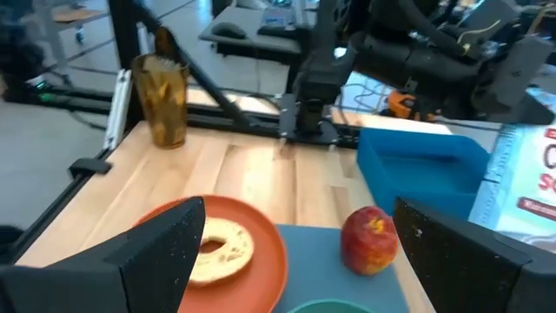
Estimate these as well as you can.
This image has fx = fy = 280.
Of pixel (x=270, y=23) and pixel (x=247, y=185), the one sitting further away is pixel (x=270, y=23).
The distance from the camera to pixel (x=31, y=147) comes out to 178.3 centimetres.
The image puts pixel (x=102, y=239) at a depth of 36.8 centimetres.
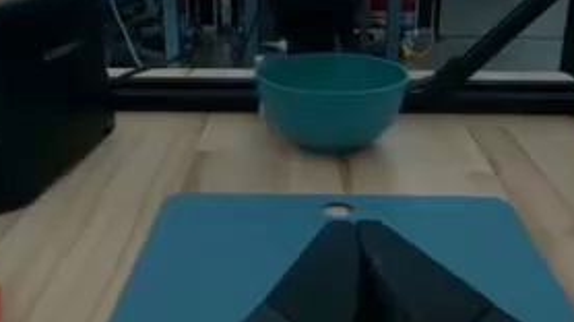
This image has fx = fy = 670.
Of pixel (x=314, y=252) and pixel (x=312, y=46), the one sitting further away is pixel (x=312, y=46).
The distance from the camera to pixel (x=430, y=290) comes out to 7.9 centimetres.
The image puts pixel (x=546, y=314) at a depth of 40.6 centimetres.
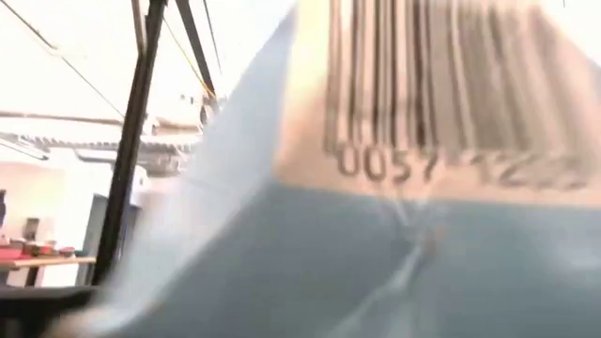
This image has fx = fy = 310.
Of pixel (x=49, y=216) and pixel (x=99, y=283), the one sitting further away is pixel (x=49, y=216).
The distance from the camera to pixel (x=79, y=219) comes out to 340.2 centimetres.
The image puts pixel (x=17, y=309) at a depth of 3.4 centimetres.
